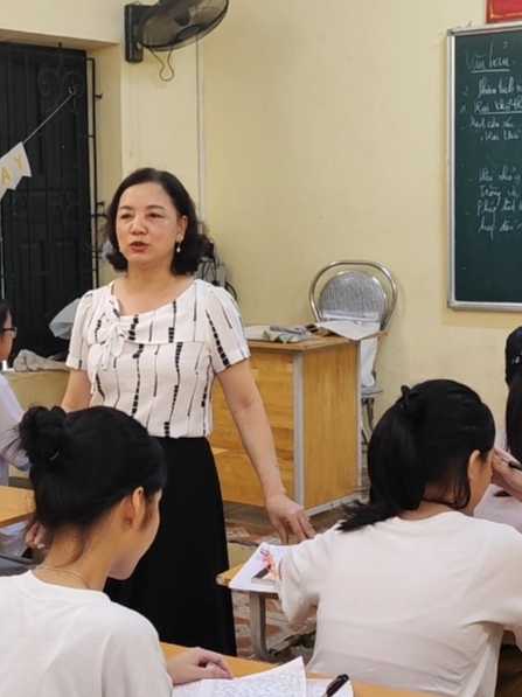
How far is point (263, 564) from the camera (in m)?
2.314
